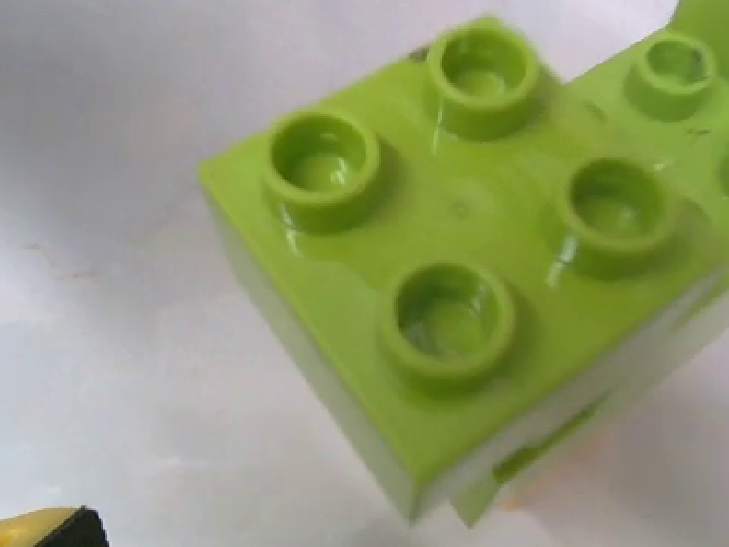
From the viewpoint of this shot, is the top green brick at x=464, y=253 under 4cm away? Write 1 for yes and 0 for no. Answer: 0
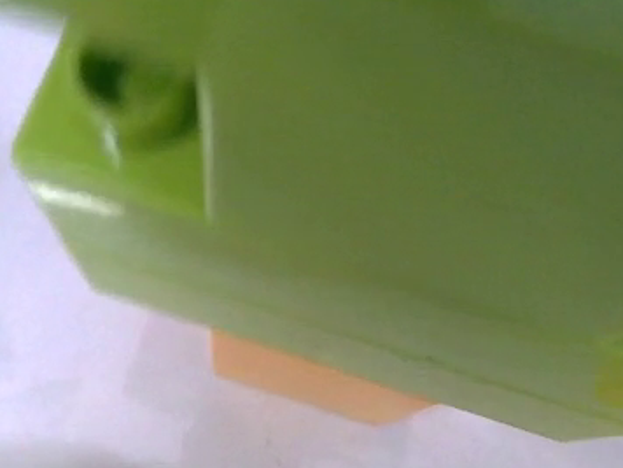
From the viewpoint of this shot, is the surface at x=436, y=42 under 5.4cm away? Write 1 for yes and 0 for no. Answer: 1
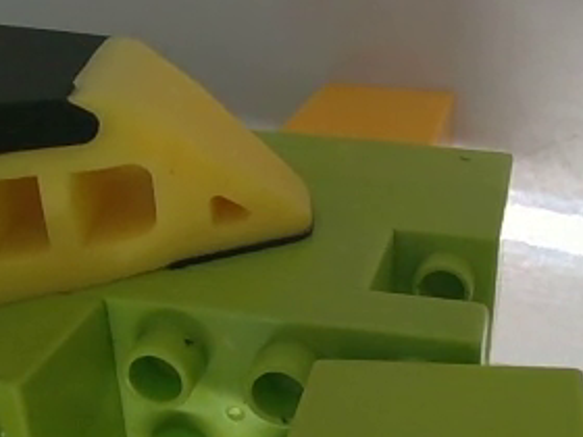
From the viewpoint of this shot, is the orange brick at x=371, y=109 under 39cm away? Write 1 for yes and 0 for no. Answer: 1
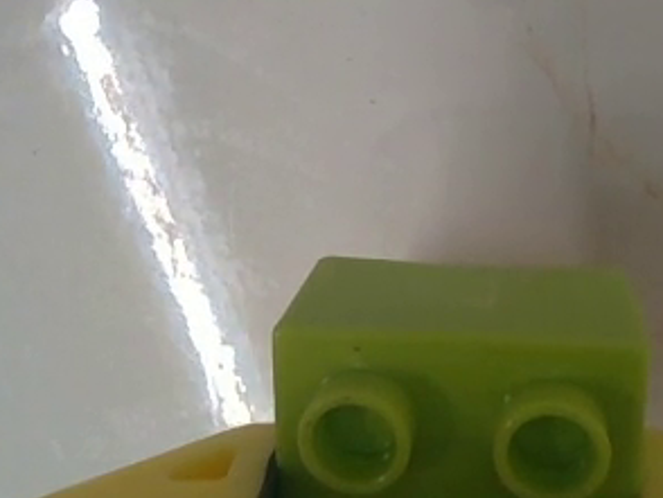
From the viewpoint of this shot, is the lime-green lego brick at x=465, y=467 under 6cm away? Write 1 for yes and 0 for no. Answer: 0
